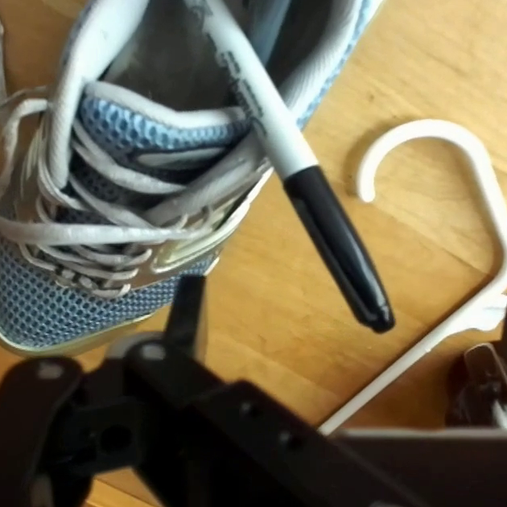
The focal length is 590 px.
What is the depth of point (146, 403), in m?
0.108
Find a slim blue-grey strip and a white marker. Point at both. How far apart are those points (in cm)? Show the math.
Slim blue-grey strip: pixel (279, 2), depth ≈ 16.8 cm
White marker: pixel (247, 82), depth ≈ 17.3 cm
Difference in the image plane ≈ 2.4 cm
Depth difference = 17.3 − 16.8 = 0.5 cm
Straight-line distance = √(difference in the image plane² + depth difference²) = √(2.4² + 0.5²) = 2.5 cm
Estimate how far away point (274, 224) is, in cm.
30.2
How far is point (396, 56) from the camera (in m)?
0.257
